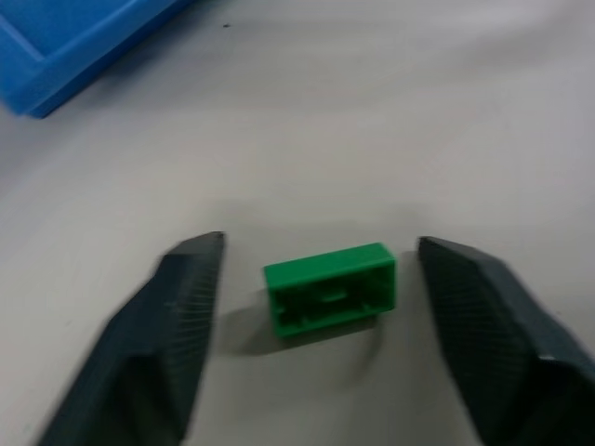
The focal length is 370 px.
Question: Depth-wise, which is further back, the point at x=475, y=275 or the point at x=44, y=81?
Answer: the point at x=44, y=81

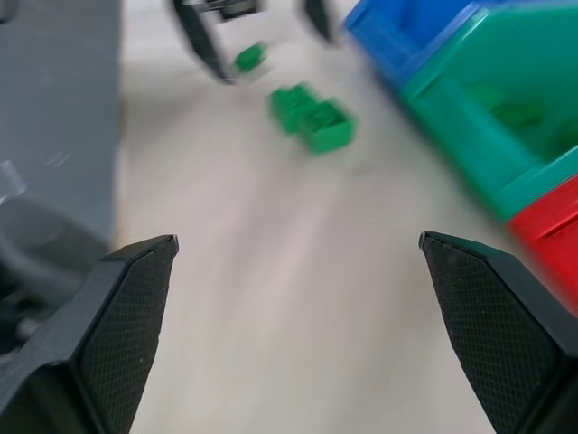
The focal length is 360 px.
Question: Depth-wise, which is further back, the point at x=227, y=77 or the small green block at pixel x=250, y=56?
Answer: the small green block at pixel x=250, y=56

